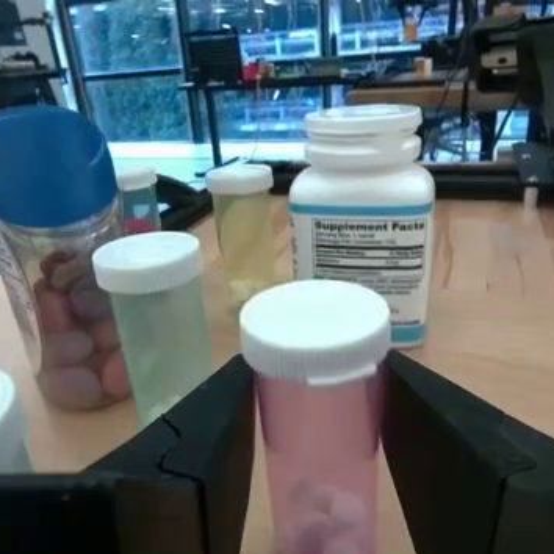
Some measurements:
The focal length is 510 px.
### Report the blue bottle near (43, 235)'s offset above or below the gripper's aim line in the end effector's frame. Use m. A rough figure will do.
Shift 0.02 meters up.

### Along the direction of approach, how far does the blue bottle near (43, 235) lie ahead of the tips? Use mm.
38 millimeters.

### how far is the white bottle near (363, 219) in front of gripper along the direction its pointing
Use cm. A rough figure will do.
7 centimeters ahead.

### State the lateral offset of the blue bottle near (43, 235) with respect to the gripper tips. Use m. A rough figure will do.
0.07 meters left, more or less.

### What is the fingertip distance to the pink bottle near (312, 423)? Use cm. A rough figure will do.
My estimate: 2 centimeters.

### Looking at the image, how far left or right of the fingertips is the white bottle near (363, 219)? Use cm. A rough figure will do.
Should be 2 centimeters right.

